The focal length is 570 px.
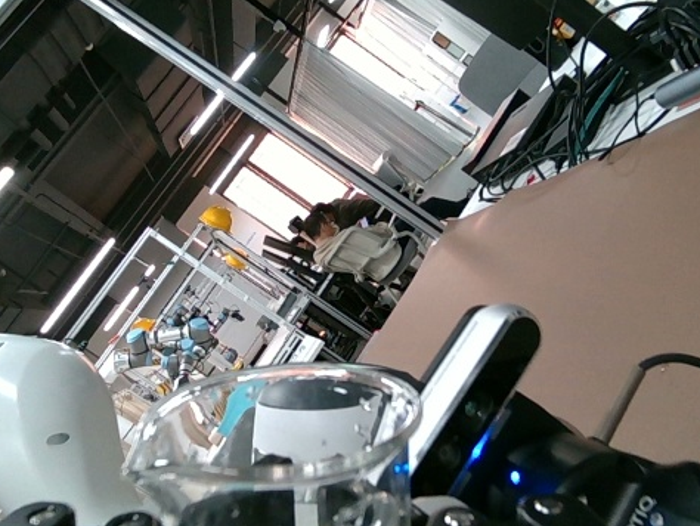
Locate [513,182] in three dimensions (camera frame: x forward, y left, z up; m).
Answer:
(1.087, -0.310, 0.153)

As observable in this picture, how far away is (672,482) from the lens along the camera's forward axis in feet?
0.568

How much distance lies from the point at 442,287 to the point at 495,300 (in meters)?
0.293

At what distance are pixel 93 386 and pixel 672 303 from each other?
0.447 metres

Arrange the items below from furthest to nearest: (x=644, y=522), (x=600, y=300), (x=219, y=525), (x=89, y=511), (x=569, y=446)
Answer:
(x=600, y=300)
(x=89, y=511)
(x=569, y=446)
(x=644, y=522)
(x=219, y=525)

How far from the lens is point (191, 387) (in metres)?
0.148

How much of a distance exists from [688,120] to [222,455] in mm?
660

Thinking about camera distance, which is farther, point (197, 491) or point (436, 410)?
point (436, 410)

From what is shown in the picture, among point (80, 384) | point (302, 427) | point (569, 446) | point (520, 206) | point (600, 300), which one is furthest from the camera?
point (520, 206)

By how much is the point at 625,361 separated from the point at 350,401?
1.307 ft

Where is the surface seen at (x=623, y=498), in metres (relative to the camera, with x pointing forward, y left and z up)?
(0.176, -0.084, -0.073)

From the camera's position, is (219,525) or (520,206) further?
(520,206)

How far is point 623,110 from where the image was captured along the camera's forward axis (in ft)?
2.766

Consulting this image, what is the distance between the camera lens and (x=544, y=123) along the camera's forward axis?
3.427 ft

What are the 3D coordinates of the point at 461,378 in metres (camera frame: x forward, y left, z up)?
(0.196, -0.038, -0.040)

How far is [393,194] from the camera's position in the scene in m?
1.378

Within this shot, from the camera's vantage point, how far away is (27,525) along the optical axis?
0.100 meters

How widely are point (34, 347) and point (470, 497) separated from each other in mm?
332

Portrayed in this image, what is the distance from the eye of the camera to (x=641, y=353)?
451 mm

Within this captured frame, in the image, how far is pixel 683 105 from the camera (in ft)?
2.217

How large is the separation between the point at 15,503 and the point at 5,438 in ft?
0.134

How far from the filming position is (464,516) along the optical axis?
4.24 inches

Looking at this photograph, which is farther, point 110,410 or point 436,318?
point 436,318
